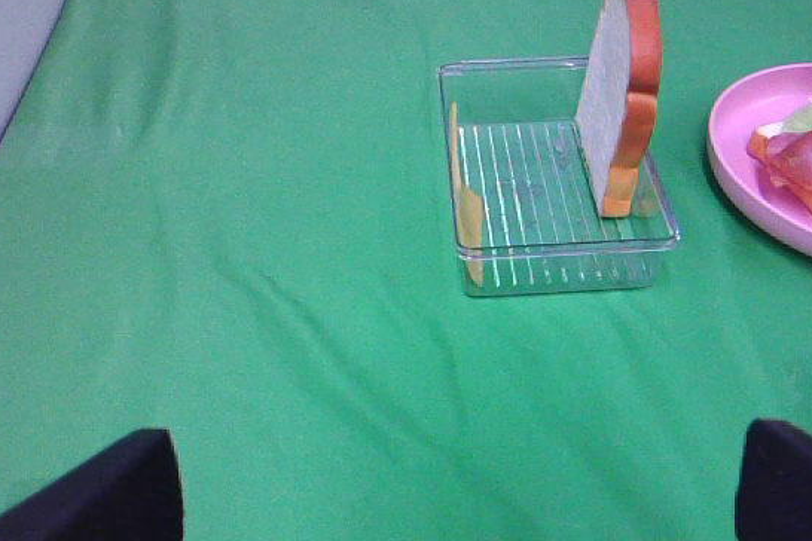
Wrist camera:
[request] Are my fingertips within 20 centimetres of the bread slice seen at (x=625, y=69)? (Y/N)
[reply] N
